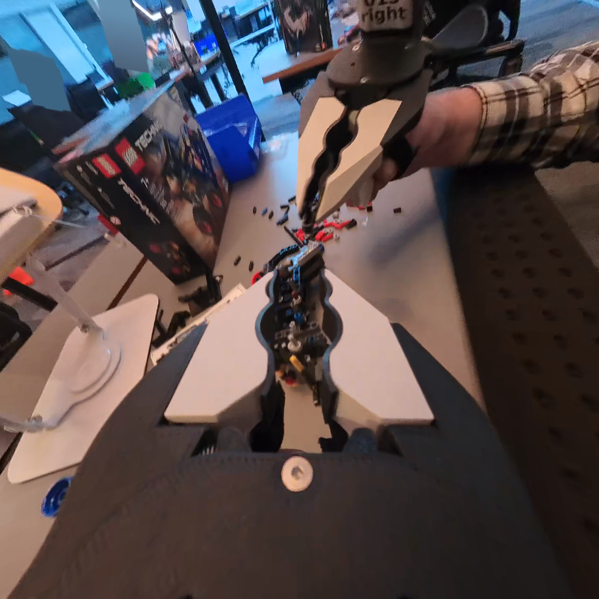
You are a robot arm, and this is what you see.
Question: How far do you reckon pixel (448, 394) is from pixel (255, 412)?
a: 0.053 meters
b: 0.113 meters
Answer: a

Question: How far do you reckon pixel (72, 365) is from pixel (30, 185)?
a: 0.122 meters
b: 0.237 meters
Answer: b

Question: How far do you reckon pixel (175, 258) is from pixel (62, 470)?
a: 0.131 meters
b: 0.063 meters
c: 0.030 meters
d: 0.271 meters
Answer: d

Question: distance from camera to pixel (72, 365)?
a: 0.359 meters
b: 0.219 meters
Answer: a

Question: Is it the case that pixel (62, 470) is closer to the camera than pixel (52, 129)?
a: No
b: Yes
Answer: b

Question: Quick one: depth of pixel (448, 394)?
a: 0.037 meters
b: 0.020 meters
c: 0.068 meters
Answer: c

